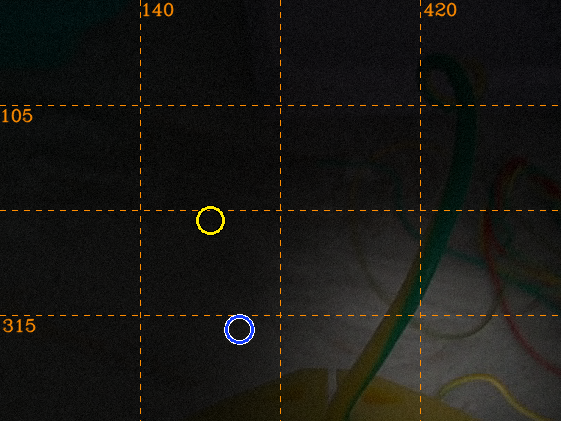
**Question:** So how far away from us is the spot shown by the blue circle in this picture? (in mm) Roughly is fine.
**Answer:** 313

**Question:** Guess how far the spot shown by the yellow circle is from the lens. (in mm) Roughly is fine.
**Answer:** 325

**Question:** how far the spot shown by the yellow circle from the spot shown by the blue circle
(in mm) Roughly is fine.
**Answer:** 66

